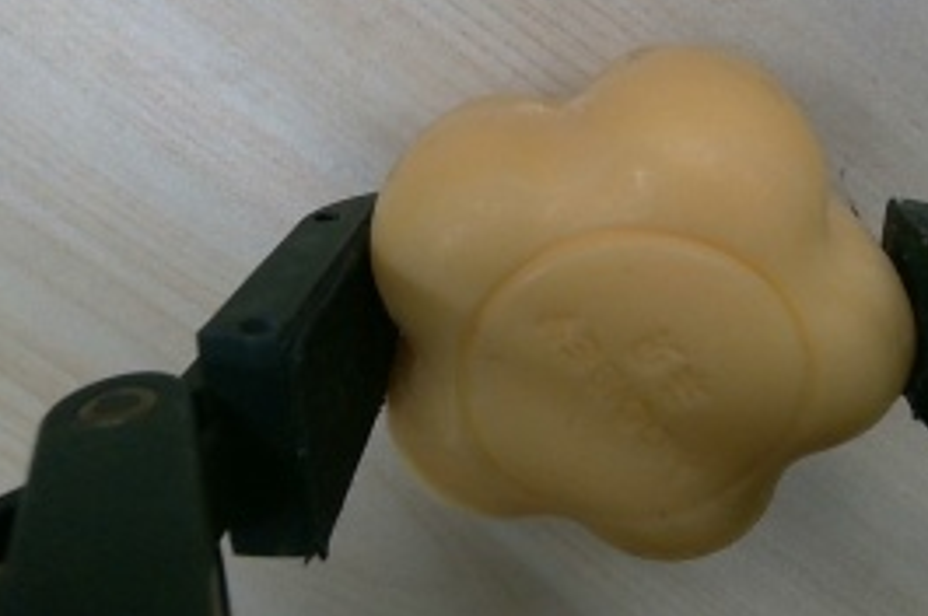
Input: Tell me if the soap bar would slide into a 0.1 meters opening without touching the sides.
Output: Yes
